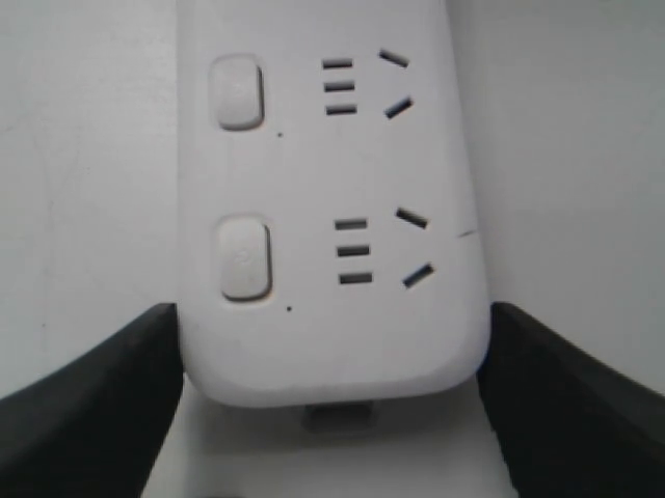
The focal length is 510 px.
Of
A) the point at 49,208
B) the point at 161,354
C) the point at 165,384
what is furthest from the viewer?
the point at 49,208

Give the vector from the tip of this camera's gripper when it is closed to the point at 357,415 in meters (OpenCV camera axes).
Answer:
(0.005, 0.016, 0.010)

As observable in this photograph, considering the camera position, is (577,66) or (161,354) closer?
(161,354)

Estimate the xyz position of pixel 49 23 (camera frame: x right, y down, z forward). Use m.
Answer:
(-0.089, -0.064, 0.164)

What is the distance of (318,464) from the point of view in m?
0.128

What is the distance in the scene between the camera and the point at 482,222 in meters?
0.147

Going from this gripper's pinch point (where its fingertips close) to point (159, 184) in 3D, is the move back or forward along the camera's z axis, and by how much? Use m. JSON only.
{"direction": "forward", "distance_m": 0.030}

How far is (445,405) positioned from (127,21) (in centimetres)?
14.7

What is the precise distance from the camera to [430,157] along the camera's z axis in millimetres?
120

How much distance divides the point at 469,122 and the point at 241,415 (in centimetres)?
10.5

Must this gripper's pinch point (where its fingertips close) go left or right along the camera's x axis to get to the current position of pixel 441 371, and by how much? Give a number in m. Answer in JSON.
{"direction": "right", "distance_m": 0.021}

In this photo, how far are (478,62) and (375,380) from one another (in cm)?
10.6

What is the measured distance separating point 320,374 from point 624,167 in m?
0.110

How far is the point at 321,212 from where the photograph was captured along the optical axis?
116mm

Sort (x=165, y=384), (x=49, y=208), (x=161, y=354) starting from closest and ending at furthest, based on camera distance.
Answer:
(x=165, y=384) < (x=161, y=354) < (x=49, y=208)

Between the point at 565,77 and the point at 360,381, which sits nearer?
the point at 360,381

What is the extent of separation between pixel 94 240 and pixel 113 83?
0.162 ft

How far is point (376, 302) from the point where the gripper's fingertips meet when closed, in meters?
0.019

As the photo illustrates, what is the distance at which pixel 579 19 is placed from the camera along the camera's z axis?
0.165 metres

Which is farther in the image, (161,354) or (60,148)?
(60,148)

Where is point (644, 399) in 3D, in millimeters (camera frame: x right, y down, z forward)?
(47, 26, 78)

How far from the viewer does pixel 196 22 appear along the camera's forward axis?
131 mm

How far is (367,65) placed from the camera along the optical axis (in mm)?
127

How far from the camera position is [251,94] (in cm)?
12.5

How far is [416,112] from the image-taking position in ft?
0.405

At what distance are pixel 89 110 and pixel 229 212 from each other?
71 mm

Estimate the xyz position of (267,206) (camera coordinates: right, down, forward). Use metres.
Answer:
(-0.014, -0.004, 0.117)
